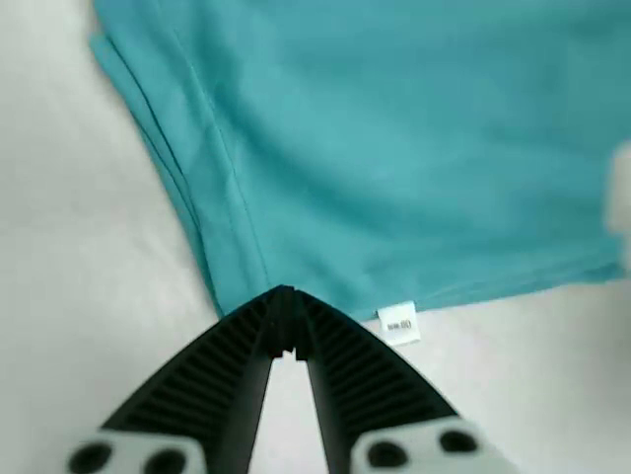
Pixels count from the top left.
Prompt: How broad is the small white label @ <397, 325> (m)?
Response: I'd put it at 0.015 m.

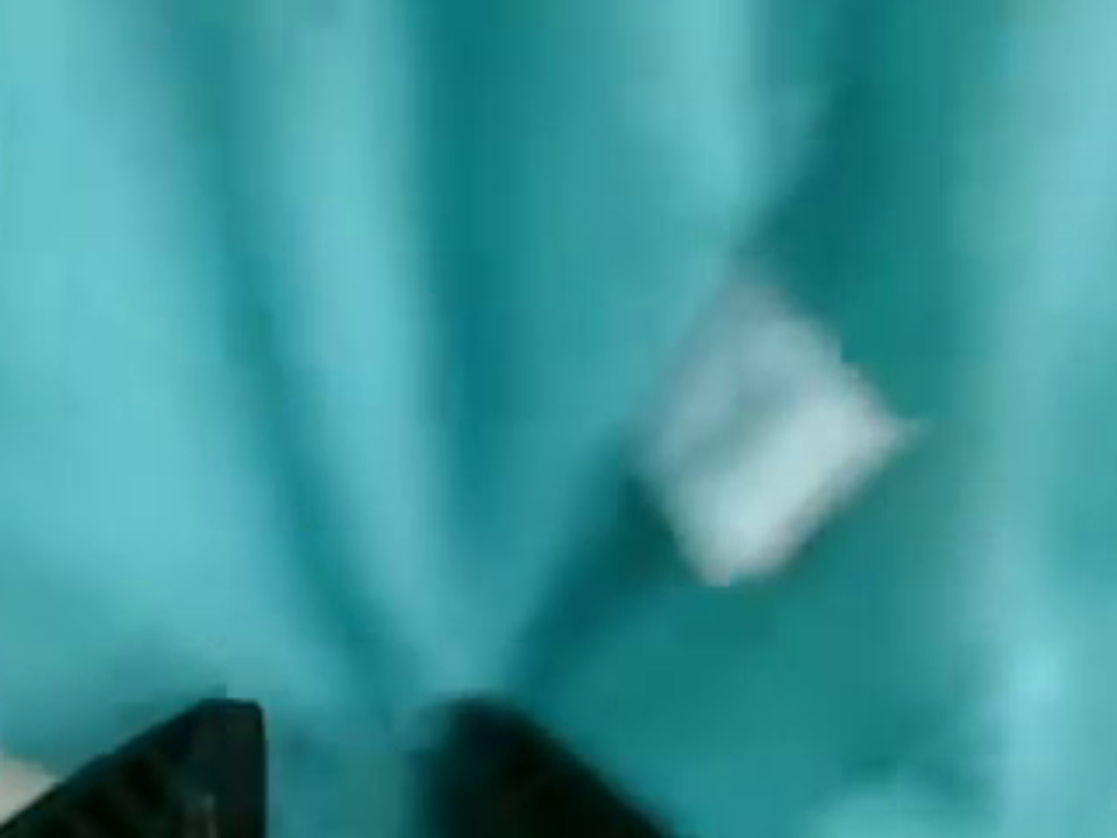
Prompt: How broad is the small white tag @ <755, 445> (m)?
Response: I'd put it at 0.019 m.

